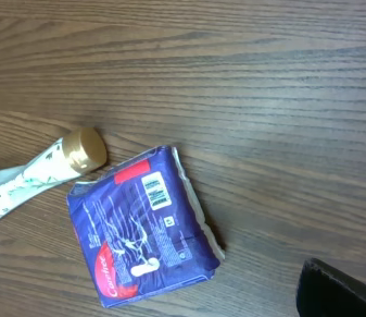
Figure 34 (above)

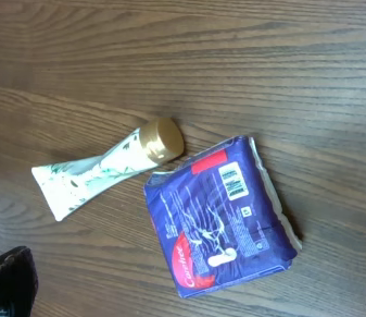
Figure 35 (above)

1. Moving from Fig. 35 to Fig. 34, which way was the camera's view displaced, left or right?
right
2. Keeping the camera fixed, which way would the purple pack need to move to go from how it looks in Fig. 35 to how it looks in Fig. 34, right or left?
left
